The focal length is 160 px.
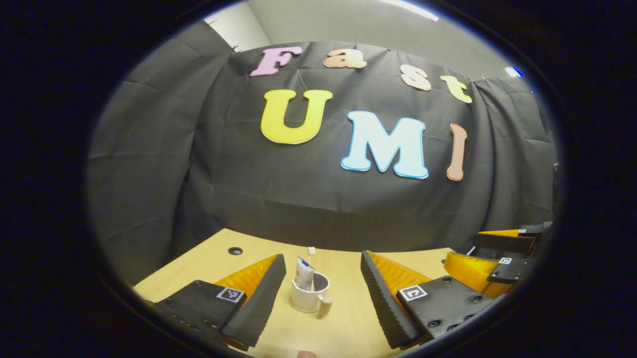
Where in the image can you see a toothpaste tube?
(303, 273)

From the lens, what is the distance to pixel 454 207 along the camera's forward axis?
2.114 feet

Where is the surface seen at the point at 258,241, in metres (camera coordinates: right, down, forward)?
(-0.276, 0.299, 0.631)

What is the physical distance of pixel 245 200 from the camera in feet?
2.26

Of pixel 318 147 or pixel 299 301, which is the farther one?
pixel 318 147

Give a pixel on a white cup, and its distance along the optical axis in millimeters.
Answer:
(309,297), 267 millimeters

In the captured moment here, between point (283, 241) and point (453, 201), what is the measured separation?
0.92 m

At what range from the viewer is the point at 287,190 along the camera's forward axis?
0.68m

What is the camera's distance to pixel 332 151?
0.68 m

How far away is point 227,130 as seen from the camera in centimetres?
70.1

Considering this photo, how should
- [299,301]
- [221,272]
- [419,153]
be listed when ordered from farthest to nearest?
1. [419,153]
2. [221,272]
3. [299,301]

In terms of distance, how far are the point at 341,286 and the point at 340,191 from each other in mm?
429

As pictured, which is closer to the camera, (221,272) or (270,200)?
(221,272)

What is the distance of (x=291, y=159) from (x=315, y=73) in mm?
585

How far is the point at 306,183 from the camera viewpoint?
0.68 m

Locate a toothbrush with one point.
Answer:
[311,251]

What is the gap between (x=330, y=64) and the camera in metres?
0.69

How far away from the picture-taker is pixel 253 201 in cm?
68.6

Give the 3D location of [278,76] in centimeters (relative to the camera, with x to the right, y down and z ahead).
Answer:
(-24.0, -69.2, 69.9)

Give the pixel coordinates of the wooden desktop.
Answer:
(343, 328)

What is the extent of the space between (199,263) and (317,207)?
543 millimetres
